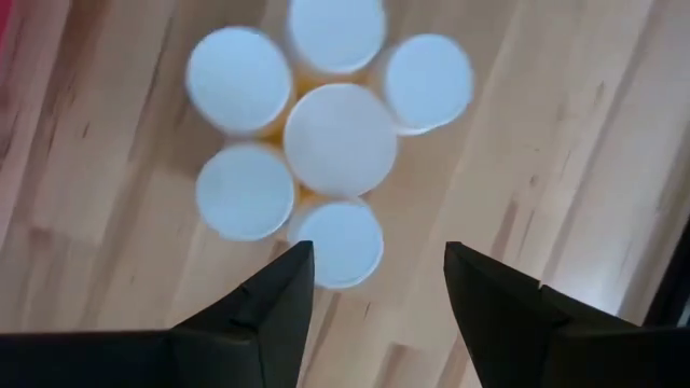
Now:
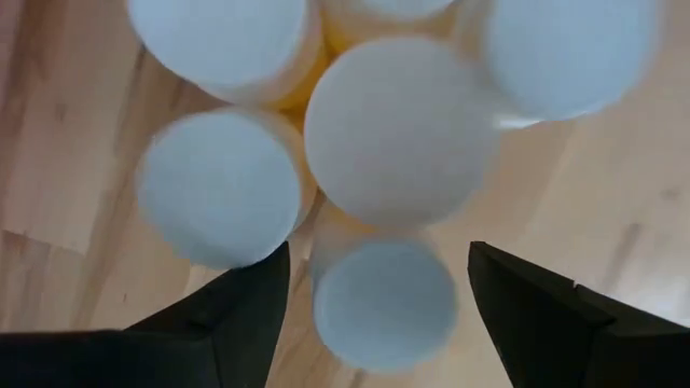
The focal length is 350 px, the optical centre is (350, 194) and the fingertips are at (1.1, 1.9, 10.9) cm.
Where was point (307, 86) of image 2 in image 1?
[284, 115]
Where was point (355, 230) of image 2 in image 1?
[317, 198]
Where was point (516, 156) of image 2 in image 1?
[428, 159]
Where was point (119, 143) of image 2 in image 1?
[133, 152]
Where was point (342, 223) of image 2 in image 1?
[308, 198]
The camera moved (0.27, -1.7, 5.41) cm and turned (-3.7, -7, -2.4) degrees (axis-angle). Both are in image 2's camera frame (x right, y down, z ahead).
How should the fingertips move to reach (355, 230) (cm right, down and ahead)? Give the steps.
Same point in image 1: (317, 198)
Lens distortion: small
Without the rotation = (317, 198) rotated by (3.7, 7, 2.4) degrees = (360, 175)
Shift in y = 175 - 230 = -55 px
Pixels from centre = 175 - 194 = -19 px
Depth = (focal length * move down - pixels from centre * move ahead) / shift = (350 * (-1.7) - (-19) * 5.41) / (-55) = (-595 - (-102.79)) / (-55) = -492.21 / (-55) = 8.9 cm
Right of the camera = (x - centre x) * depth / focal length = (355 - 350) * 8.9 / 350 = 0.1 cm
Down from the camera = (y - centre y) * depth / focal length = (230 - 194) * 8.9 / 350 = 0.9 cm
Offset = (right, down, depth) - fingertips = (0.1, 0.9, 8.9) - (1.1, 1.9, 10.9) = (-1.0, -1.0, -2.0) cm
Is that point where the fingertips would close? maybe
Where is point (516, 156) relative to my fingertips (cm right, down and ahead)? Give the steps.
Same point in image 1: (428, 159)
Lens distortion: small
Without the rotation = (428, 159) rotated by (3.7, 7, 2.4) degrees = (477, 139)
Shift in x = 477 - 516 = -39 px
Pixels from centre = 477 - 350 = 127 px
Depth = (focal length * move right - pixels from centre * move ahead) / shift = (350 * 0.27 - 127 * 5.41) / (-39) = (94.5 - 687.07) / (-39) = -592.57 / (-39) = 15.2 cm
Right of the camera = (x - centre x) * depth / focal length = (516 - 350) * 15.2 / 350 = 7.2 cm
Down from the camera = (y - centre y) * depth / focal length = (156 - 194) * 15.2 / 350 = -1.7 cm
Offset = (right, down, depth) - fingertips = (7.2, -1.7, 15.2) - (1.1, 1.9, 10.9) = (6.1, -3.6, 4.3) cm
Is that point where the fingertips would close? no
